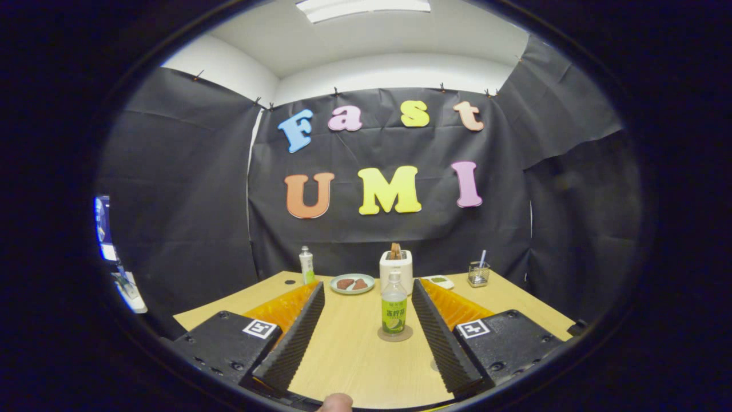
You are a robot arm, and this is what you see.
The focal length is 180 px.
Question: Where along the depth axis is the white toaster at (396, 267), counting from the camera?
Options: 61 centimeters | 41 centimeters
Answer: 61 centimeters

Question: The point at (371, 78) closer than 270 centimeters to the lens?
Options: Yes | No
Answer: Yes

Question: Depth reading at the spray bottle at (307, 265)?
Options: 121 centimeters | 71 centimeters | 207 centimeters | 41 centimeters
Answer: 71 centimeters

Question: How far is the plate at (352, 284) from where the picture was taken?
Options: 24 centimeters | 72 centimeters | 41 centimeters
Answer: 72 centimeters

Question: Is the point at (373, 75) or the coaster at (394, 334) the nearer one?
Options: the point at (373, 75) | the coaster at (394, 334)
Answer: the coaster at (394, 334)

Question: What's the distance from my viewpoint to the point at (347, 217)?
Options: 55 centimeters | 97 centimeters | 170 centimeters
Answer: 97 centimeters

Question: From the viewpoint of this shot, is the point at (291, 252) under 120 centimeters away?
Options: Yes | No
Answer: Yes

